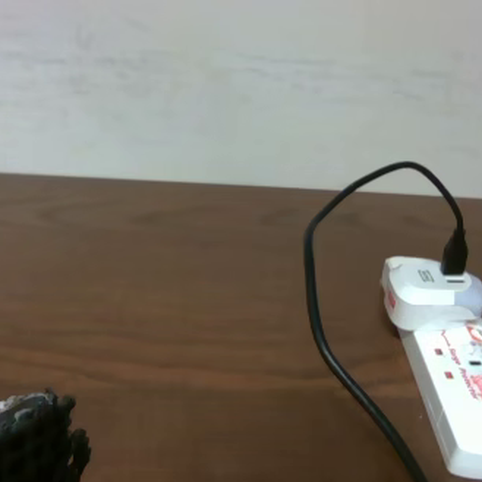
What is the forward (approach-axis) distance from the jaw tips to the white adapter at [476, 397] (centimetres)? roughly 16.3 centimetres
Relative to the gripper, how far over to the left or right is the white adapter at [476, 397] (centimetres)? right by 11.3 centimetres
